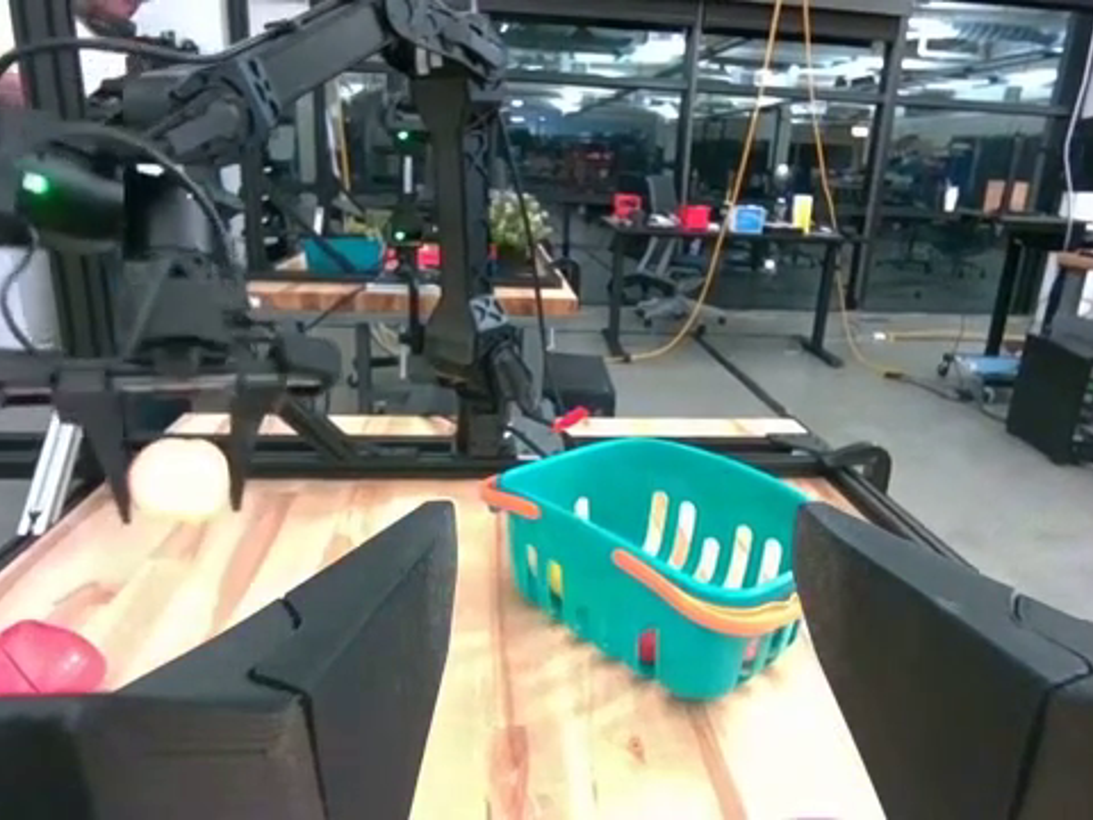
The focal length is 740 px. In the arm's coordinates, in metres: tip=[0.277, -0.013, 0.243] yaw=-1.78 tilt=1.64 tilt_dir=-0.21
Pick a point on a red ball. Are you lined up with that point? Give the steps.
Red ball: at (39, 659)
Spot straight below the gripper: below the picture
Gap right in the picture ≈ -0.287 m
Gap up in the picture ≈ 0.234 m
Picture right, in the arm's axes = (cos(yaw), sin(yaw)) = (cos(-1.78), sin(-1.78)) = (-0.208, -0.978)
Picture up, in the arm's axes = (-sin(yaw), cos(yaw)) = (0.978, -0.208)
Move = gap right × picture right + gap up × picture up = -0.287 × (-0.208, -0.978) + 0.234 × (0.978, -0.208) = (0.289, 0.232) m
New position = tip + move = (0.277, -0.013) + (0.289, 0.232) = (0.566, 0.219) m
Distance to move = √(0.289² + 0.232²) = 0.371 m
Lined up (within 0.02 m)? 0.371 ≥ 0.02, so no
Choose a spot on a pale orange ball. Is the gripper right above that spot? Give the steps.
Pale orange ball: at (181, 465)
Spot straight below the gripper: below the picture
Gap right in the picture ≈ -0.232 m
Gap up in the picture ≈ 0.291 m
Picture right, in the arm's axes = (cos(yaw), sin(yaw)) = (cos(-1.78), sin(-1.78)) = (-0.208, -0.978)
Picture up, in the arm's axes = (-sin(yaw), cos(yaw)) = (0.978, -0.208)
Move = gap right × picture right + gap up × picture up = -0.232 × (-0.208, -0.978) + 0.291 × (0.978, -0.208) = (0.333, 0.166) m
New position = tip + move = (0.277, -0.013) + (0.333, 0.166) = (0.610, 0.153) m
Distance to move = √(0.333² + 0.166²) = 0.372 m
Lined up (within 0.02 m)? 0.372 ≥ 0.02, so no
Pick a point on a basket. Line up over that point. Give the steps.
Basket: at (681, 602)
Spot straight below the gripper: below the picture
Gap right in the picture ≈ 0.057 m
Gap up in the picture ≈ 0.274 m
Picture right, in the arm's axes = (cos(yaw), sin(yaw)) = (cos(-1.78), sin(-1.78)) = (-0.208, -0.978)
Picture up, in the arm's axes = (-sin(yaw), cos(yaw)) = (0.978, -0.208)
Move = gap right × picture right + gap up × picture up = 0.057 × (-0.208, -0.978) + 0.274 × (0.978, -0.208) = (0.256, -0.113) m
New position = tip + move = (0.277, -0.013) + (0.256, -0.113) = (0.533, -0.126) m
Distance to move = √(0.256² + (-0.113)²) = 0.280 m
Lined up before moving (within 0.02 m)? 0.280 ≥ 0.02, so no
